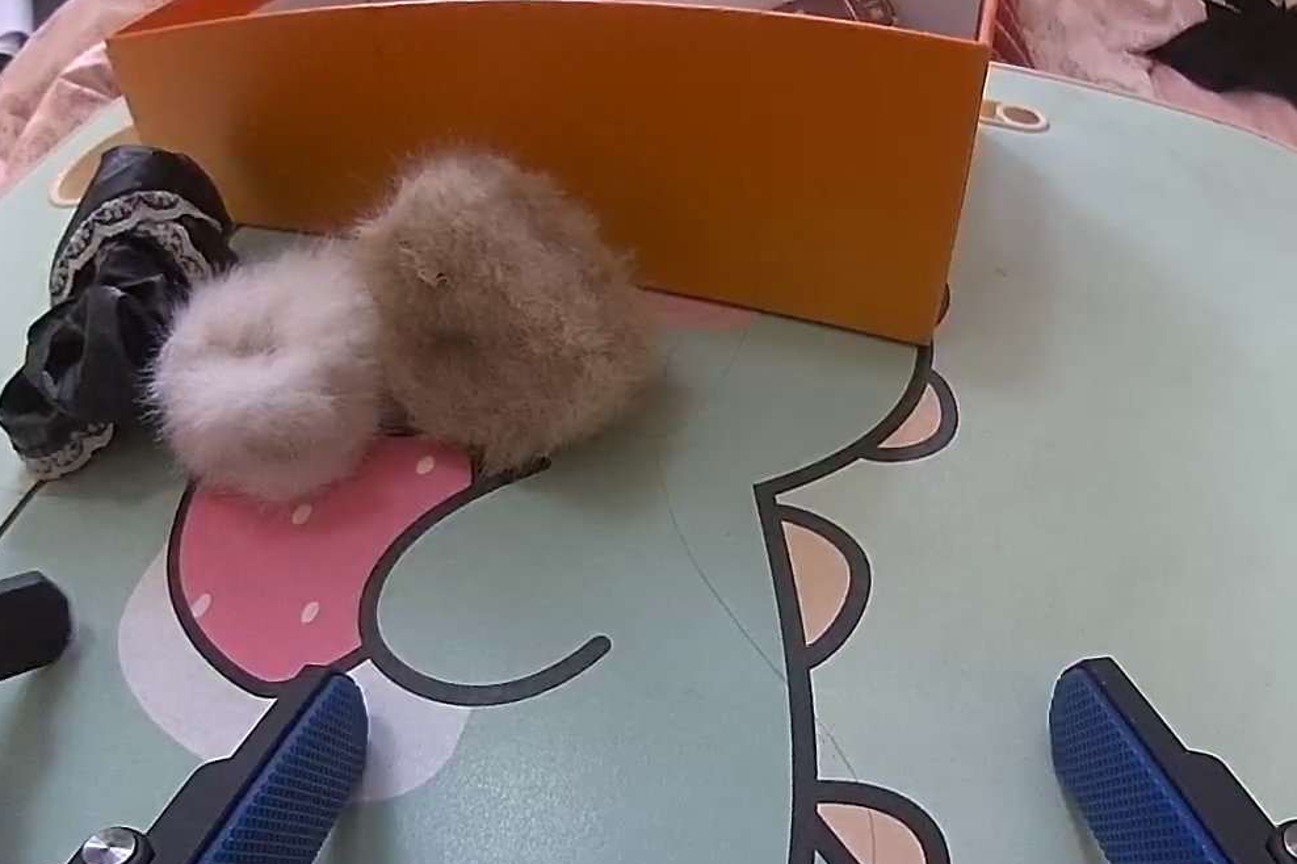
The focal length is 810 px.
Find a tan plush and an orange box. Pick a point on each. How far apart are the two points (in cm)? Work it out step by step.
Tan plush: at (515, 326), depth: about 12.9 cm
Orange box: at (771, 160), depth: about 14.6 cm
Offset across the image: about 5.5 cm
Depth offset = 14.6 - 12.9 = 1.7 cm
Distance = sqrt(offset across the image^2 + depth offset^2) = sqrt(5.5^2 + 1.7^2) = 5.8 cm
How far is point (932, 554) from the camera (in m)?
0.133
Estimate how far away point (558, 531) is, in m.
0.138
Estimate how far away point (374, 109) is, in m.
0.161
